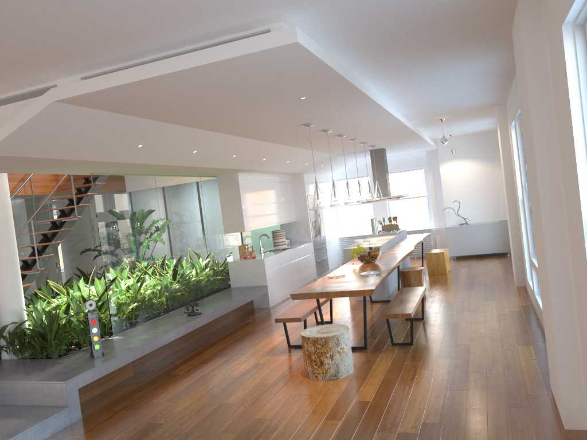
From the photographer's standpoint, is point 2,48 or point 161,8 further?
point 2,48

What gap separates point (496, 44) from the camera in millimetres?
4125

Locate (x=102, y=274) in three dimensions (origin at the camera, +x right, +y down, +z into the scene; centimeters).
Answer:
(-309, 89, 823)

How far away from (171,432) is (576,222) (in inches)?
124

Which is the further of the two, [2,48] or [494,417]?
[494,417]

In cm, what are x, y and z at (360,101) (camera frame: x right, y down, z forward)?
(64, -113, 485)

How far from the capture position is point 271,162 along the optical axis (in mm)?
8331

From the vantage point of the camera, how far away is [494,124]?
386 inches

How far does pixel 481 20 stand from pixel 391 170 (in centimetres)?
919

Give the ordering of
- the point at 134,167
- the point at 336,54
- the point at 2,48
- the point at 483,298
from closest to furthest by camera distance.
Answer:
the point at 2,48 < the point at 336,54 < the point at 134,167 < the point at 483,298

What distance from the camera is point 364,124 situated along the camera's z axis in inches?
252

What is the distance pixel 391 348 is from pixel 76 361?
3152 millimetres

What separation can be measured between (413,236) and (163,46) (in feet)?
26.0

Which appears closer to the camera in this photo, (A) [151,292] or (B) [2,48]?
(B) [2,48]

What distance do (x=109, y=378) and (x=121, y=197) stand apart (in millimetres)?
2175

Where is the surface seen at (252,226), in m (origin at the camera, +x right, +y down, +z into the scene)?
(-0.70, 0.10, 8.71)

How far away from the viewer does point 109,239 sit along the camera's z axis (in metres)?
5.97

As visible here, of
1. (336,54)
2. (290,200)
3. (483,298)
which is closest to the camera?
(336,54)

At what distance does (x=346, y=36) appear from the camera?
3444mm

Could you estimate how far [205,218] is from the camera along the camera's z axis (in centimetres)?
806

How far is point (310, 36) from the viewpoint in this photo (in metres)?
3.37

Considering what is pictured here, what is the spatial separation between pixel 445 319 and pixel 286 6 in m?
4.59

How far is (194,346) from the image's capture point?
21.0 feet
